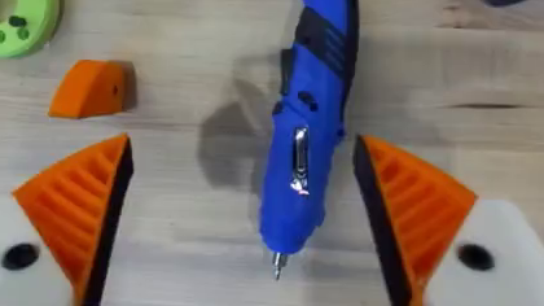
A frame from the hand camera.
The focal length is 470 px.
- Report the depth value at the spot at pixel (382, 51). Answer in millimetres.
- Maybe 372 mm.
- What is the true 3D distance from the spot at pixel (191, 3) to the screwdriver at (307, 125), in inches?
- It's about 5.3 in.
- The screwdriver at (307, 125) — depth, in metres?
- Somewhere near 0.337 m.
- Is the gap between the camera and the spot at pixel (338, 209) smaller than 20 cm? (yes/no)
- no
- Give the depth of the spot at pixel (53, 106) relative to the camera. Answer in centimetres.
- Maybe 29.1 cm.
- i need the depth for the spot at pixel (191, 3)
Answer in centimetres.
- It's about 36.5 cm away.
